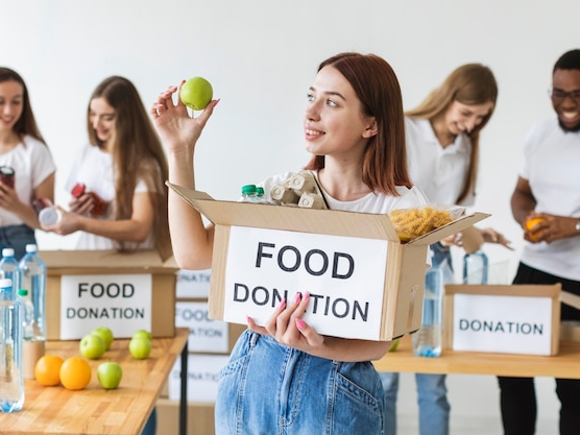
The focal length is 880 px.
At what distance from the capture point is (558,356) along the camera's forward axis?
8.21ft

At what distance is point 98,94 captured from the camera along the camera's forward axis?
10.5ft

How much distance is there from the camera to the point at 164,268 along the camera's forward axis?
252 cm

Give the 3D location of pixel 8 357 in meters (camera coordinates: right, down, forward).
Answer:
(-0.60, 0.30, 1.86)

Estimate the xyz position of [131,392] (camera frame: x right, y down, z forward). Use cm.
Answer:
(-36, 40, 202)

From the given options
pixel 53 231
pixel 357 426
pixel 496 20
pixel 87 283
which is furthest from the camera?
pixel 496 20

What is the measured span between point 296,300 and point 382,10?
3.15 metres

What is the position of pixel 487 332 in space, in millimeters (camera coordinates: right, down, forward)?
(565, 328, 2524)

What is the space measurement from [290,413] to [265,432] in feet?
0.19

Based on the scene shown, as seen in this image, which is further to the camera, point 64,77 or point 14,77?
point 64,77

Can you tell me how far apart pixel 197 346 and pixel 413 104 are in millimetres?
1560

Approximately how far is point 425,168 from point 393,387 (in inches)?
33.0

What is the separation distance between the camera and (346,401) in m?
1.51

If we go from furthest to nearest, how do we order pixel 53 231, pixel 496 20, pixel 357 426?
pixel 496 20, pixel 53 231, pixel 357 426

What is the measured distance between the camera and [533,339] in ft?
8.19

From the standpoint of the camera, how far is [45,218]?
9.57 feet

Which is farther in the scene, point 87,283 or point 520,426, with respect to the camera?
point 520,426

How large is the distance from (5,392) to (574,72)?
2153 mm

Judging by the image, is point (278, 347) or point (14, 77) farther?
point (14, 77)

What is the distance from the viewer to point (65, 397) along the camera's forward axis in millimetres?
1956

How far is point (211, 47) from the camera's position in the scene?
439 cm

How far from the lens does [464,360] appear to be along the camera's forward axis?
243 cm

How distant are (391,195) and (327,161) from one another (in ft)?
0.47
